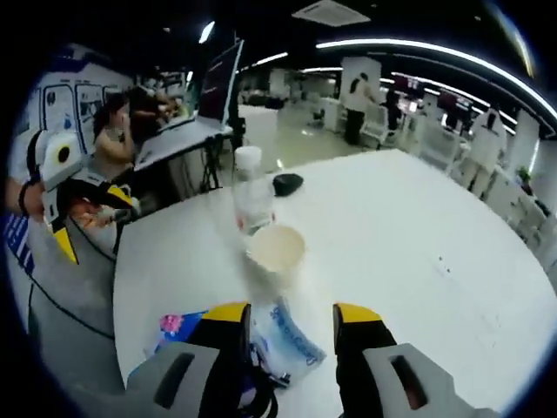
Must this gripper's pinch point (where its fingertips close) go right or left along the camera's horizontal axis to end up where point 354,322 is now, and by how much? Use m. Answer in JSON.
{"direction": "right", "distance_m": 0.025}

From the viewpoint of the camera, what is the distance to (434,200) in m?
0.445

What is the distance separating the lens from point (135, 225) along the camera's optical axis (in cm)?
36.6

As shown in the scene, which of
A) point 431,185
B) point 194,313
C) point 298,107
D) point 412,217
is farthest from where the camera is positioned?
point 298,107

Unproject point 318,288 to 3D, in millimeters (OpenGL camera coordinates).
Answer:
(47, -107, -259)

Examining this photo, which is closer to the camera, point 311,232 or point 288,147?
point 311,232

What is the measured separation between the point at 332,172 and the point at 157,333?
583mm

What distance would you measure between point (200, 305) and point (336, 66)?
5231 mm

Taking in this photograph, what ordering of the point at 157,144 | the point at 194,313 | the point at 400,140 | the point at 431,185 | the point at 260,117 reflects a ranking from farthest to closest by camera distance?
the point at 400,140 → the point at 260,117 → the point at 431,185 → the point at 157,144 → the point at 194,313

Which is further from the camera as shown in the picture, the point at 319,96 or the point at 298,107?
the point at 298,107

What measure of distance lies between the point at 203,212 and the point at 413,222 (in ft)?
1.653

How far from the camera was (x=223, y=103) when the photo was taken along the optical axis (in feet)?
1.217

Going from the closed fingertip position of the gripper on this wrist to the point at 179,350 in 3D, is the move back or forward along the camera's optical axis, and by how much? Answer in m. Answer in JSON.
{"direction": "back", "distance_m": 0.081}

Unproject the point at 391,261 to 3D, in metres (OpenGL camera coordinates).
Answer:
(0.190, -0.080, -0.289)

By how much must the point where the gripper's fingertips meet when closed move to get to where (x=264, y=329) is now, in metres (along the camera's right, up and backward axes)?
(-0.040, -0.086, -0.073)

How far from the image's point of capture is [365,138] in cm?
265.5

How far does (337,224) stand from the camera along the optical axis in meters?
0.368

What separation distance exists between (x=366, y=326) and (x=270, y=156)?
1945 millimetres

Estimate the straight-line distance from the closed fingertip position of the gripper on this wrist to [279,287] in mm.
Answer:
144

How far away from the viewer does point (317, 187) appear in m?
0.475

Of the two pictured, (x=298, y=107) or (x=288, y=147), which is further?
(x=298, y=107)

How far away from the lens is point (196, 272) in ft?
0.910

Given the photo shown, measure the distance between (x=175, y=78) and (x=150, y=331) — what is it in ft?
14.317

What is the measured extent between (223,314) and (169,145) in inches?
19.10

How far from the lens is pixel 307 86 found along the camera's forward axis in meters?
3.807

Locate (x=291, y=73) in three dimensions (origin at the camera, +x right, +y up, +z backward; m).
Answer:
(0.143, 3.737, -3.709)

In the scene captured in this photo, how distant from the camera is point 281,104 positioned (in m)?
4.180
